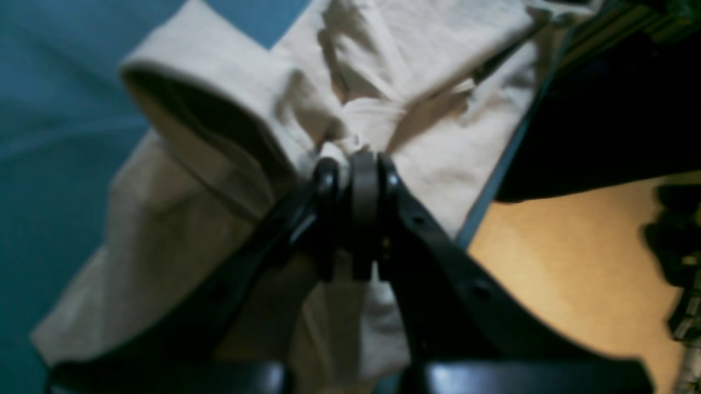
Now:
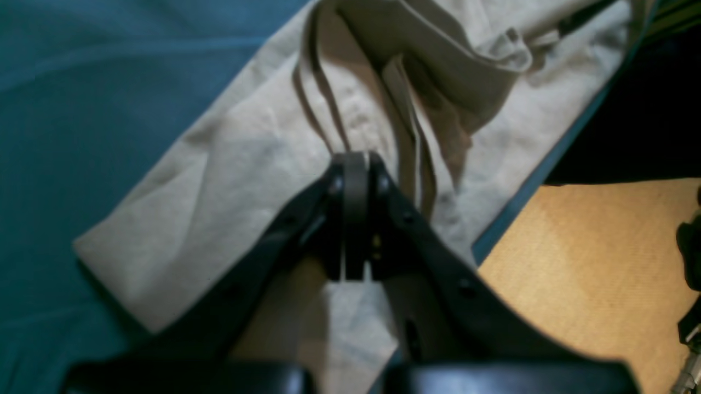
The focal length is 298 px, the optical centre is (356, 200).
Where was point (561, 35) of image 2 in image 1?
[476, 82]
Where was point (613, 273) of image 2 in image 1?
[590, 280]
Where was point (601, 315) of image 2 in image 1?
[589, 324]
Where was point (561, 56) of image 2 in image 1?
[480, 99]
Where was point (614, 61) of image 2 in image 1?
[527, 98]
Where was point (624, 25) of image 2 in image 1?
[531, 66]
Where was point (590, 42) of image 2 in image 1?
[502, 86]
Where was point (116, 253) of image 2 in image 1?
[76, 339]
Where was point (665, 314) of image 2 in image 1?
[649, 314]
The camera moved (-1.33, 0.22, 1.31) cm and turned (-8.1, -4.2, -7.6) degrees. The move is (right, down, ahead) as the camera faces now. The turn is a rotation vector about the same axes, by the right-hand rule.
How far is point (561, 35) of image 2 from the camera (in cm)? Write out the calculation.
In image 1: (476, 82)
Lens distortion: small
Without the rotation = (476, 82) rotated by (8.1, 4.2, 7.6) degrees = (531, 45)
Parallax in x = 531 - 561 = -30 px
Pixels from centre = 531 - 356 = 175 px
Depth = (focal length × move right - pixels from centre × move ahead) / parallax = (298 × (-1.33) - 175 × 1.31) / (-30) = (-396.34 - 229.25) / (-30) = -625.59 / (-30) = 20.9 cm
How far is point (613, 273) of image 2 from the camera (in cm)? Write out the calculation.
In image 1: (590, 280)
Lens distortion: small
Without the rotation = (590, 280) rotated by (8.1, 4.2, 7.6) degrees = (608, 272)
Parallax in x = 608 - 613 = -5 px, too small to triangulate
Depth ≈ 105.8 cm
